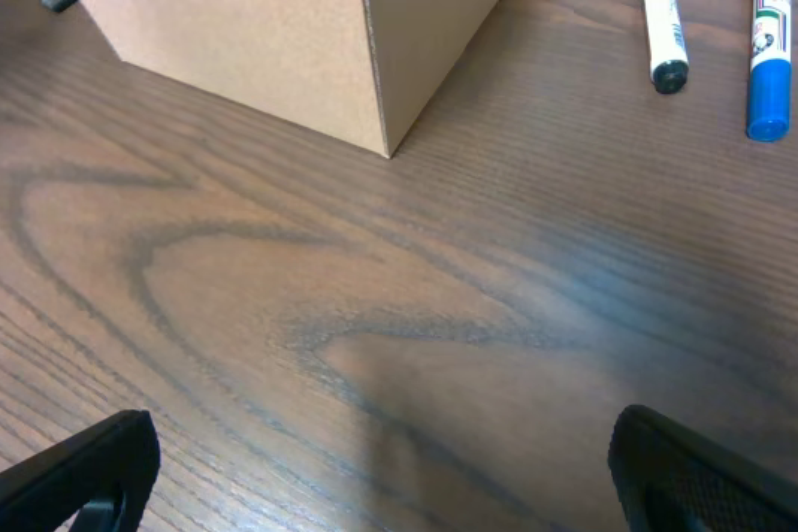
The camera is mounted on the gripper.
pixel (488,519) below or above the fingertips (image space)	below
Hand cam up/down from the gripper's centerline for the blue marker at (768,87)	up
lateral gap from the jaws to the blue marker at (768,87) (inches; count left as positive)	-7.0
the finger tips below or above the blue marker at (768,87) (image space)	below
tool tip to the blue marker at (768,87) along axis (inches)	6.4
